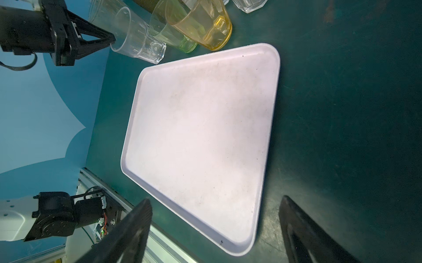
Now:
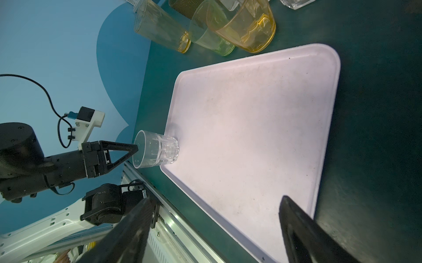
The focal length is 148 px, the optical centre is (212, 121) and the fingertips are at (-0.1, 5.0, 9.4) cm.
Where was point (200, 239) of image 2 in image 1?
[165, 238]
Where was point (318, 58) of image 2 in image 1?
[265, 56]
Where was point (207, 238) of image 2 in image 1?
[171, 235]
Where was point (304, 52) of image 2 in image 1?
[254, 50]
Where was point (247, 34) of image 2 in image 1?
[207, 33]
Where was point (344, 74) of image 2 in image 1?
[283, 70]
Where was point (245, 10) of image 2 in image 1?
[201, 7]
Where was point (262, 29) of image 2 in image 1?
[219, 28]
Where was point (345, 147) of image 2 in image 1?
[285, 131]
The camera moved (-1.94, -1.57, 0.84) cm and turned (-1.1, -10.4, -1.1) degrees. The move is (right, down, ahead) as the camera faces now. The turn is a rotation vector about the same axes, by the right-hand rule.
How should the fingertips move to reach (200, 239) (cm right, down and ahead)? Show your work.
Match in image 1: (165, 238)
Lens distortion: small
Without the rotation = (165, 238) rotated by (1.1, 10.4, 1.1) degrees = (192, 228)
Disparity in y = 228 − 239 = -11 px
Pixels from centre = 228 − 121 = 107 px
Depth = (focal length × move down − pixels from centre × move ahead) ÷ disparity = (148 × (-1.57) − 107 × 0.84) ÷ (-11) = (-232.36 − 89.88) ÷ (-11) = -322.24 ÷ (-11) = 29.3 cm
Right of the camera ≈ -2.3 cm
Down from the camera ≈ 22.1 cm
Offset = (right, down, depth) − fingertips = (-2.3, 22.1, 29.3) − (-0.1, 5.0, 9.4) = (-2.2, 17.1, 19.9) cm
Would the fingertips close on that exact spot? no
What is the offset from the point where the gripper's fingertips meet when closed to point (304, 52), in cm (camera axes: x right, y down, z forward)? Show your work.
Match in image 1: (254, 50)
Lens distortion: small
Without the rotation = (254, 50) rotated by (1.1, 10.4, 1.1) degrees = (287, 42)
Disparity in x = 287 − 304 = -17 px
Pixels from centre = 287 − 212 = 75 px
Depth = (focal length × move right − pixels from centre × move ahead) ÷ disparity = (148 × (-1.94) − 75 × 0.84) ÷ (-17) = (-287.12 − 63) ÷ (-17) = -350.12 ÷ (-17) = 20.6 cm
Right of the camera ≈ 12.9 cm
Down from the camera ≈ -8.9 cm
Offset = (right, down, depth) − fingertips = (12.9, -8.9, 20.6) − (-0.1, 5.0, 9.4) = (13.0, -13.9, 11.2) cm
Would the fingertips close on that exact spot? no
